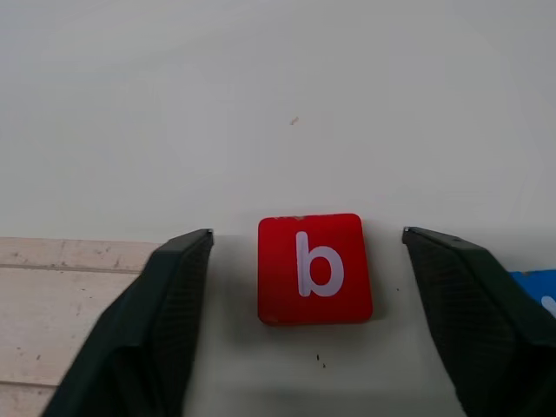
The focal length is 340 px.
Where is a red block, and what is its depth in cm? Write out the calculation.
Location: (314, 271)
Edge pixels: (258, 271), (367, 267)
Span in pixels = sqrt((367 - 258)^2 + (271 - 267)^2) = 109 px
Actual span: about 3.3 cm
Depth = focal length * actual span / span in pixels = 340 * 3.3 / 109 = 10.3 cm
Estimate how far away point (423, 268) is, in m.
0.092
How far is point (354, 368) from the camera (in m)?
0.103
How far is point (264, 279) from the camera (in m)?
0.104
